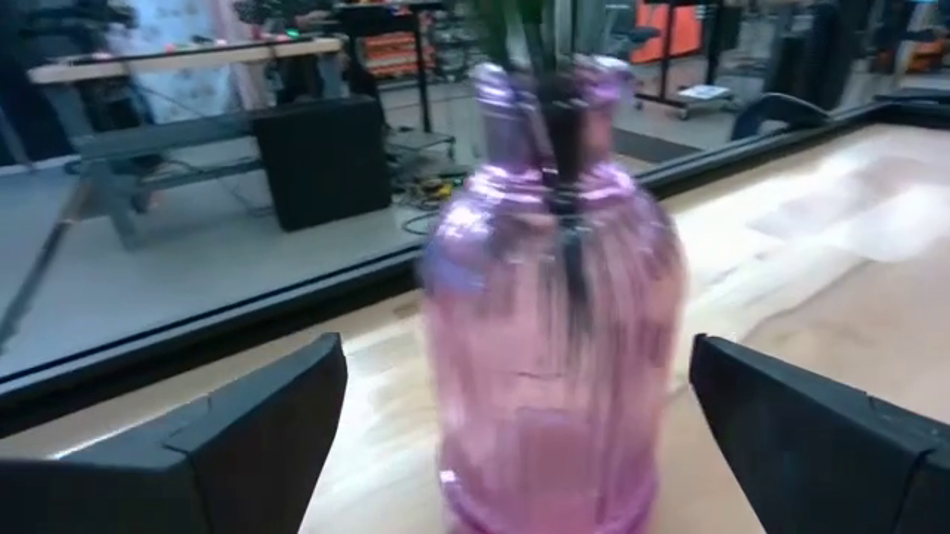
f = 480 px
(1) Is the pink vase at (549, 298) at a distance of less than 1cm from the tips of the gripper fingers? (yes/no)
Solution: no
